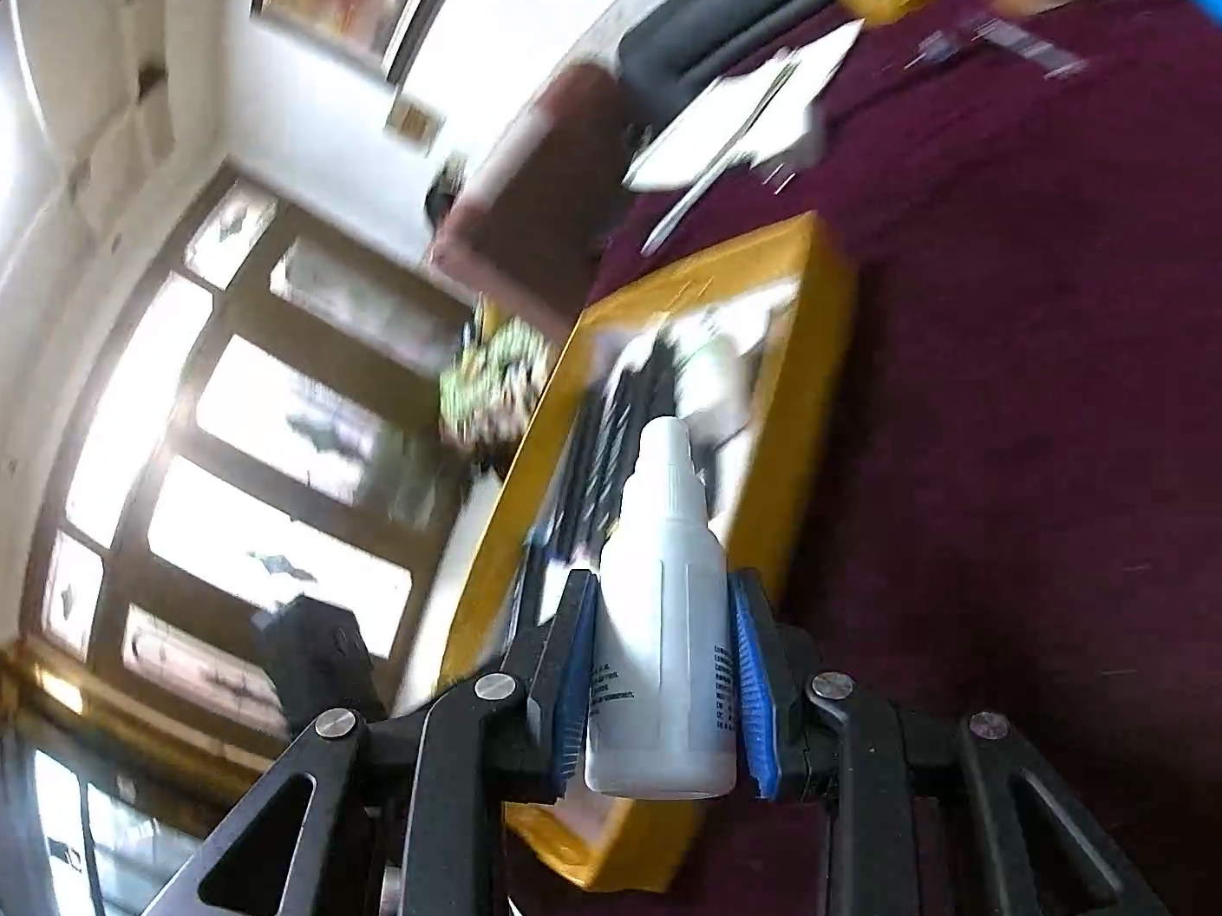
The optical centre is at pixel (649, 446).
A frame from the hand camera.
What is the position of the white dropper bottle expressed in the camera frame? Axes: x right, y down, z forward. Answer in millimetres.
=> (1, 52, 88)
